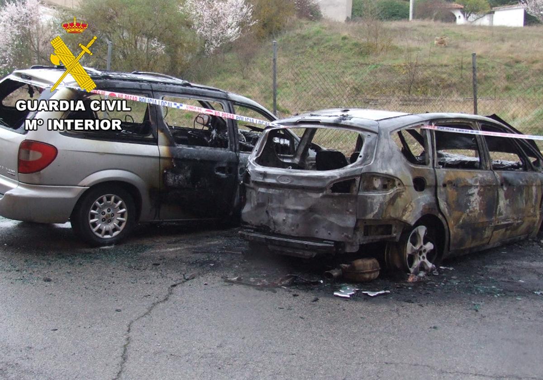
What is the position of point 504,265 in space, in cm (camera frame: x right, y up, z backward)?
(248, -81, -607)

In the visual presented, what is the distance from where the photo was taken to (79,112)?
6047 millimetres

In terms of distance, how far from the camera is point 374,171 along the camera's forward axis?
5031mm

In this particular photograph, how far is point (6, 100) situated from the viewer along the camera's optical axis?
7020 millimetres

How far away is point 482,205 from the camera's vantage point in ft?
19.5

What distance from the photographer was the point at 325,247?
5047mm

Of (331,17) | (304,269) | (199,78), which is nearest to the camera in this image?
(304,269)

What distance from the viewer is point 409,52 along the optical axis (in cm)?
2378

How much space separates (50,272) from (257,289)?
1.99 meters

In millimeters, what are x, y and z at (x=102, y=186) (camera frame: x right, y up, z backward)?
(-1826, 34, -6152)

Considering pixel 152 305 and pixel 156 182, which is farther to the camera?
pixel 156 182

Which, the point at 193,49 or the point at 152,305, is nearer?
the point at 152,305

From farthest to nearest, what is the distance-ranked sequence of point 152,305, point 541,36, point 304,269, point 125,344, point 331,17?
point 331,17 → point 541,36 → point 304,269 → point 152,305 → point 125,344

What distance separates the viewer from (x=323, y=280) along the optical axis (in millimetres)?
5375

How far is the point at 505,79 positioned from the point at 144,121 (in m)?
14.8

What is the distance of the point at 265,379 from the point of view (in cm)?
348

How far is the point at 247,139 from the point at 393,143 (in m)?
3.00

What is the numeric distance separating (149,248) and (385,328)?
10.0 feet

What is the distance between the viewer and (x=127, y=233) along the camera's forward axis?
6430 millimetres

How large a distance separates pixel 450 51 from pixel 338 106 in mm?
13095

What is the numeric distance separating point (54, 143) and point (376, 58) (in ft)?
66.2

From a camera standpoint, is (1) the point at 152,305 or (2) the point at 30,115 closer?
(1) the point at 152,305

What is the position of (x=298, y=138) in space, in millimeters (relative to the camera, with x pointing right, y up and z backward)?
(330, 627, -7000)
